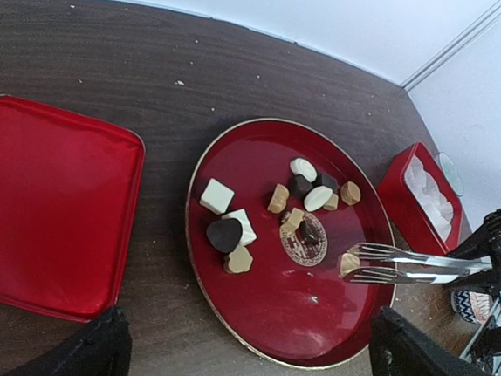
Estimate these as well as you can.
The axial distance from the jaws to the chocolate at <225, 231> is 157mm.
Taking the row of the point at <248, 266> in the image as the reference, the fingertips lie below it.
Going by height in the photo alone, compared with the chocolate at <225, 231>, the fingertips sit lower.
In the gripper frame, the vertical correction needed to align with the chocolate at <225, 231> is 69mm down.
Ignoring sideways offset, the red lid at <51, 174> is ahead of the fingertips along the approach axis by 142mm.
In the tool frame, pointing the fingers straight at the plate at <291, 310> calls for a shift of 43mm right and 158mm down.
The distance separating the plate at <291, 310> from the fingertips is 213mm.
